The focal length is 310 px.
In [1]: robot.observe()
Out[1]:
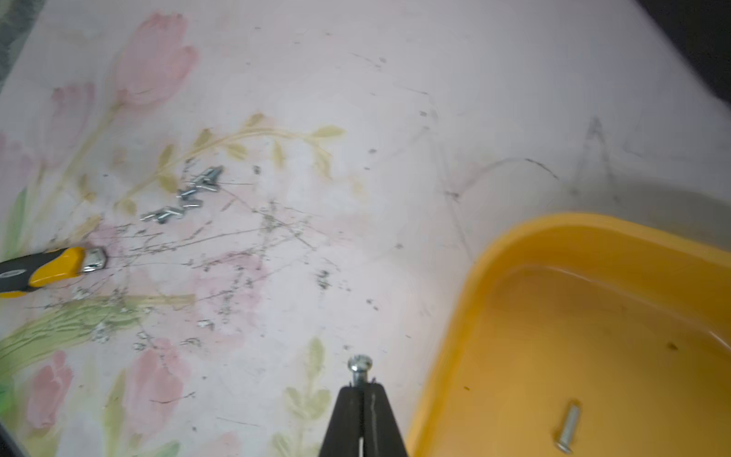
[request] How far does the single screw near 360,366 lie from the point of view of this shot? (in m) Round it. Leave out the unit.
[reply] 0.10
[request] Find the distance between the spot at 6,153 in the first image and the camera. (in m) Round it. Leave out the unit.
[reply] 0.37
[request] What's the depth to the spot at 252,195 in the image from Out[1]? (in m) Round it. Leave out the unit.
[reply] 0.27
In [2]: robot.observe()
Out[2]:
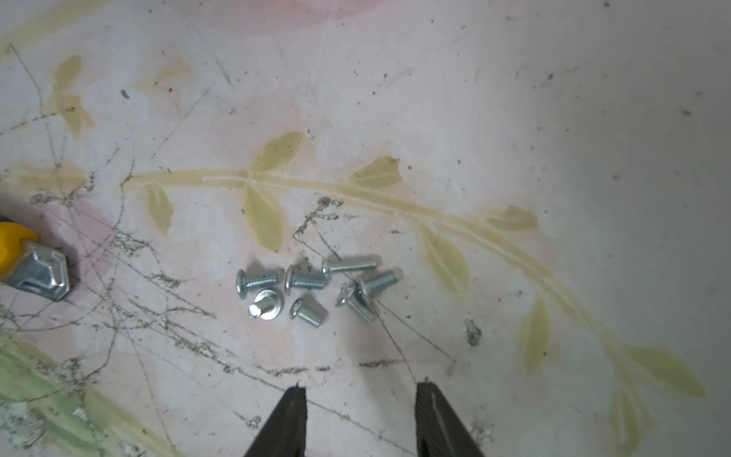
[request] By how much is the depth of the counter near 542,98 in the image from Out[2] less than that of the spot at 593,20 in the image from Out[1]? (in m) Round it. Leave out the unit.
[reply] 0.09
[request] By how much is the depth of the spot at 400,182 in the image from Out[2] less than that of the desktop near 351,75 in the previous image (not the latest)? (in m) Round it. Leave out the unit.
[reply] 0.13
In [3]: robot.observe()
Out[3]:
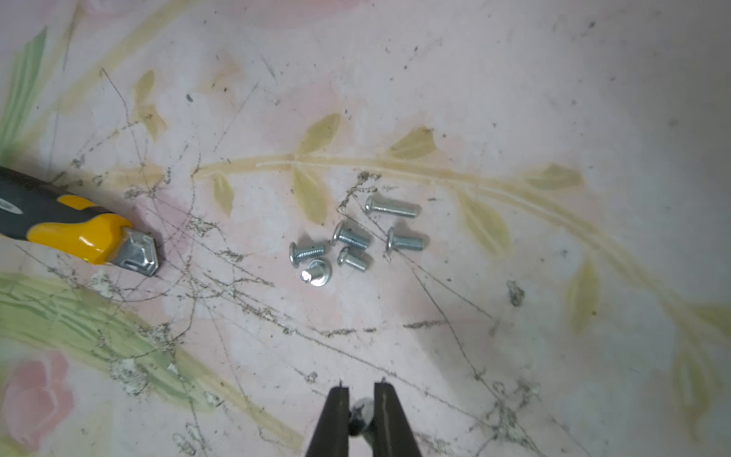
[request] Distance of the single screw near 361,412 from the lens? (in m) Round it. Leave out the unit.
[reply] 0.09
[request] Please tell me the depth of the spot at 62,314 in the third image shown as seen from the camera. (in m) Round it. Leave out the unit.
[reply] 0.19
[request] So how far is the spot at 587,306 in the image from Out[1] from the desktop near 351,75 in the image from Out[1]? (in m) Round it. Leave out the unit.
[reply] 0.23
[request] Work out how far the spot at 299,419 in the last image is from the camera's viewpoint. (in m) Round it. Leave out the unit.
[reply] 0.15
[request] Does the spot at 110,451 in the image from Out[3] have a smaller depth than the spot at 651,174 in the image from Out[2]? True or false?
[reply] false
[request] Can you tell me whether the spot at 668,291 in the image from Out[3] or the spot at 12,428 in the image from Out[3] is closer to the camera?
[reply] spot at 668,291 in the image from Out[3]
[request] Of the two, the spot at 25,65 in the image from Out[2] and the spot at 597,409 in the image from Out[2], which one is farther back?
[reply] spot at 25,65 in the image from Out[2]
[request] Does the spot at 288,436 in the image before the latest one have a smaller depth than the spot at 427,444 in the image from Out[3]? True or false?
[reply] true
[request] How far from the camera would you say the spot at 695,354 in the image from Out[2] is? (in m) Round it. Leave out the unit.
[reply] 0.12
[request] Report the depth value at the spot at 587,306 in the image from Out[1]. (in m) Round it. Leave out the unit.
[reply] 0.19
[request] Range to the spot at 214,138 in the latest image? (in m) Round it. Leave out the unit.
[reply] 0.16
